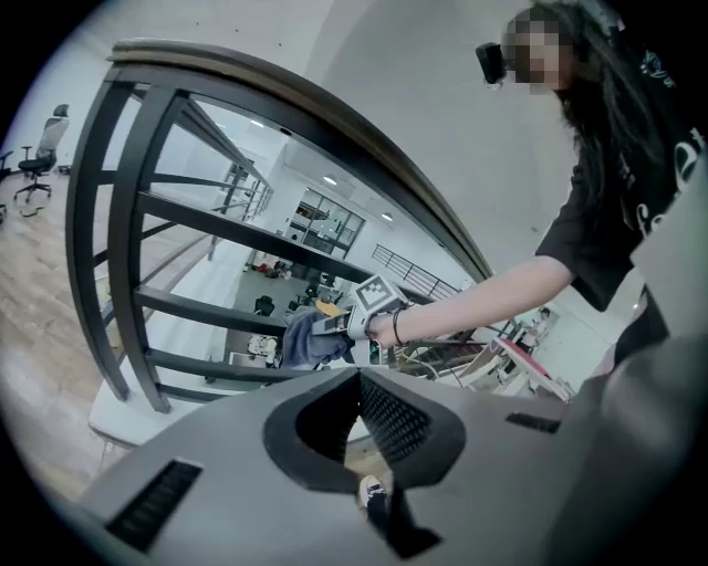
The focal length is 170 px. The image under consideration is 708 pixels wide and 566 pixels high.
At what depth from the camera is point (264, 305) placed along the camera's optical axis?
13.634 feet

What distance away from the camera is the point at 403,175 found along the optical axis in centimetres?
29.3

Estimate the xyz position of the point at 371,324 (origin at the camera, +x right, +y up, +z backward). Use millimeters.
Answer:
(25, -72, -285)

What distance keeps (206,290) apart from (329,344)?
3.999ft

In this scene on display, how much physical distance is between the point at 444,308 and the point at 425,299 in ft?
0.832

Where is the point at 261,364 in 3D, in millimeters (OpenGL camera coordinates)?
(-1980, -1685, -3000)

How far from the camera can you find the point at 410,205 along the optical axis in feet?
1.130

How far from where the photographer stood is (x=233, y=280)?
1.261 m

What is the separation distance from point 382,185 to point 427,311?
0.839 ft

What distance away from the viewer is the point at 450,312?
0.264 metres

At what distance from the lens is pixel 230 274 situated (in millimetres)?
1294

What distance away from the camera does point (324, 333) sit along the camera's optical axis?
0.318 metres

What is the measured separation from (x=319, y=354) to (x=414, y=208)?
0.380m

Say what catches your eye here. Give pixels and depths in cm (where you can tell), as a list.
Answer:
- cloth (308, 337): 34.2 cm
- handrail (278, 103)

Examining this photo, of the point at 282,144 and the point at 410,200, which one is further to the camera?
the point at 282,144

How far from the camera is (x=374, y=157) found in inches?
10.21
